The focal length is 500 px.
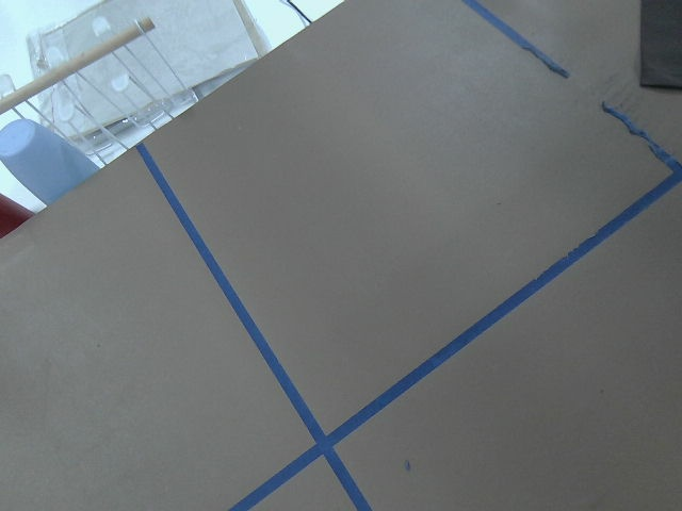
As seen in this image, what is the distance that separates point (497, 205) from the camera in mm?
470

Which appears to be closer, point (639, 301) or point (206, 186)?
point (639, 301)

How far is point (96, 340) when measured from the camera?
50.0 centimetres

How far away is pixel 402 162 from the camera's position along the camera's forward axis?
50.6 centimetres

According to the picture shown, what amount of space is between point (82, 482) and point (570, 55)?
2.074ft

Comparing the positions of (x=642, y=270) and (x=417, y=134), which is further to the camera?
(x=417, y=134)

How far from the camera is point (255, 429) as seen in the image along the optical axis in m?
0.438

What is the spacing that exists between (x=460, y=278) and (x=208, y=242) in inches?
10.16

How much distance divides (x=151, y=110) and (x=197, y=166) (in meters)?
0.179

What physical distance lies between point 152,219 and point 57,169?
133 millimetres

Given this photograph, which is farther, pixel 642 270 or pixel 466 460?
pixel 642 270

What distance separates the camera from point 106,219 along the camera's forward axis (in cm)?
55.0

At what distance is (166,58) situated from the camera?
754 mm

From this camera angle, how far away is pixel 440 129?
510 millimetres

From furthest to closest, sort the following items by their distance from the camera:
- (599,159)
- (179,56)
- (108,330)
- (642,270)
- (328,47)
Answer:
1. (179,56)
2. (328,47)
3. (108,330)
4. (599,159)
5. (642,270)

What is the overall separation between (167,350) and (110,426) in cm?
8.5

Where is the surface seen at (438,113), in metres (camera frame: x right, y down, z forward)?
(0.101, -0.152, 0.518)

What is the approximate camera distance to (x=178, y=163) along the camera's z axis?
1.835 feet

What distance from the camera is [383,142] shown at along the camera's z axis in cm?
51.9

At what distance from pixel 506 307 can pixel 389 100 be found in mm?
253

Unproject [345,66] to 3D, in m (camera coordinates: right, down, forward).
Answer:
(0.005, -0.218, 0.563)

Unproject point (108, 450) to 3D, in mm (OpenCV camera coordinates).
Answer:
(-215, 178, 457)

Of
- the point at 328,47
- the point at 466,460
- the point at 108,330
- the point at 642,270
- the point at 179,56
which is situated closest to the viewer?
the point at 466,460
